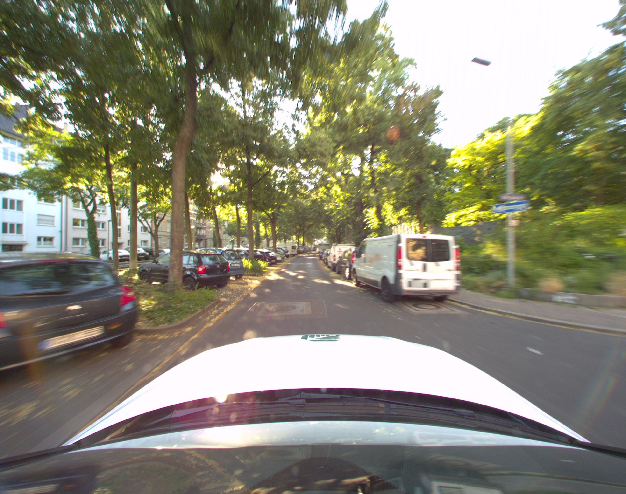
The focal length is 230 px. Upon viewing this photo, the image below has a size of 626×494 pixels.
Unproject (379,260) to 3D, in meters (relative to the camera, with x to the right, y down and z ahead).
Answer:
(1.94, 0.46, 7.28)

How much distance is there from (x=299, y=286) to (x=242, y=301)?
3008mm

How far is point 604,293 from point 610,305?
1.17 feet

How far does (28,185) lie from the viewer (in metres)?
6.81

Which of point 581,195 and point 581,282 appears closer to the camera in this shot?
point 581,282

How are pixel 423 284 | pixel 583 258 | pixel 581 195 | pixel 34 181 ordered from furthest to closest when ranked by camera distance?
pixel 34 181 → pixel 581 195 → pixel 583 258 → pixel 423 284

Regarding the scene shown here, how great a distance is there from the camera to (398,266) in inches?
245

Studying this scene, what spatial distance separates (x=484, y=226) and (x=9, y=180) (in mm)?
24986

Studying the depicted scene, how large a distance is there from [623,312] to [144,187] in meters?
12.7

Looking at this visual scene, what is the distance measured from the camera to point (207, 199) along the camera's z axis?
15.8m

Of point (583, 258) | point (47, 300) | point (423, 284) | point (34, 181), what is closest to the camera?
point (47, 300)

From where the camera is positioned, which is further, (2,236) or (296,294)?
(2,236)

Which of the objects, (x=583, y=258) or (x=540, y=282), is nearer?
(x=540, y=282)

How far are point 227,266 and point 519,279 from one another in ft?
32.1

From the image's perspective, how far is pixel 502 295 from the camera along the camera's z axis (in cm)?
709

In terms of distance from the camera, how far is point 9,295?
102 inches

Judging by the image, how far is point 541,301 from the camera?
637cm

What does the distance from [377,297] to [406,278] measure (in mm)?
1652

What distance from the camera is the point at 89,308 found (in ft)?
10.1

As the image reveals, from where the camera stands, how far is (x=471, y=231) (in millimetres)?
21935

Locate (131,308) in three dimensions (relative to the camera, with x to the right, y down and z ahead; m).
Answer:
(-2.81, 0.95, 3.55)

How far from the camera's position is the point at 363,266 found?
8.73 m

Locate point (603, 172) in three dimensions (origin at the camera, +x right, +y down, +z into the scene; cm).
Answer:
(1303, -331, 1068)
